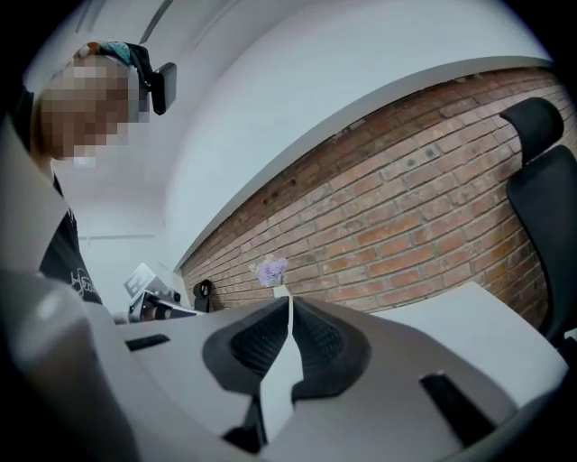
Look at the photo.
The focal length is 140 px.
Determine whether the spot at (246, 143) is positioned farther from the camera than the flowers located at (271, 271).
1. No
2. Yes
2. Yes
